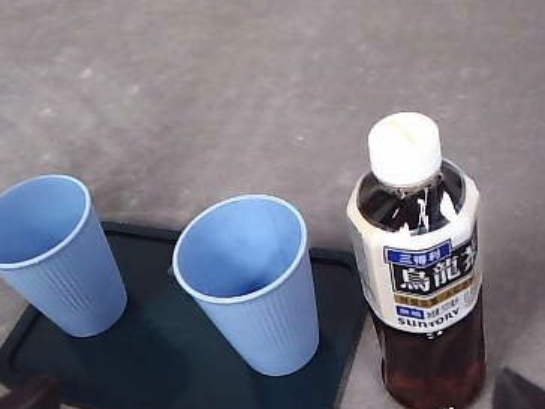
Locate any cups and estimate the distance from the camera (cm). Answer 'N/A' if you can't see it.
(50, 256), 43.6 centimeters

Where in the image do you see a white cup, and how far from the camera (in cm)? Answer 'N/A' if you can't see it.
N/A

